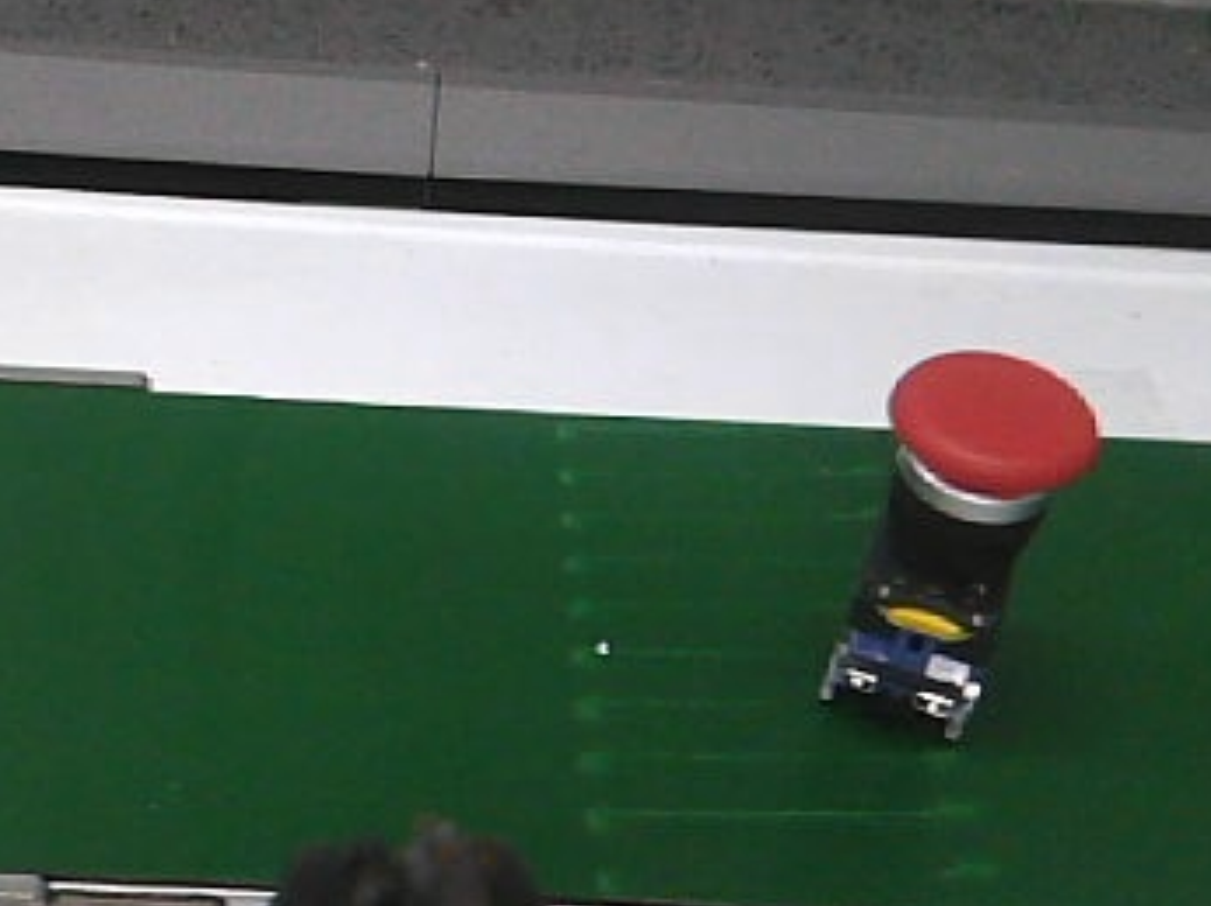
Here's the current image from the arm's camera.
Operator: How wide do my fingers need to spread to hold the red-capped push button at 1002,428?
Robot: About 3.8 centimetres.
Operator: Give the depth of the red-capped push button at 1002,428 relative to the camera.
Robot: About 32.9 centimetres.
